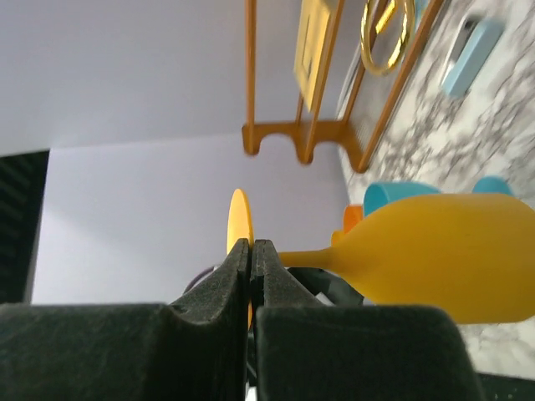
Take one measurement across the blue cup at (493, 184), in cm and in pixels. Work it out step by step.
Real span ≈ 4.7 cm
Opposite edges: (475, 183), (509, 186)
Apparent span = √((509 - 475)² + (186 - 183)²) = 34 px
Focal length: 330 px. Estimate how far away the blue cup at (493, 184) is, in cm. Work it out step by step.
Distance from the camera = focal length × real span / apparent span = 330 × 4.7 / 34 = 45.6 cm
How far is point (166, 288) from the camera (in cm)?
89.7
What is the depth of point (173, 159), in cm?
105.2
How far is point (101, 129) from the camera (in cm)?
98.4
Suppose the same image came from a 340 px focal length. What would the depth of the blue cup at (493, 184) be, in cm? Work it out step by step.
Distance from the camera = focal length × real span / apparent span = 340 × 4.7 / 34 = 47.0 cm
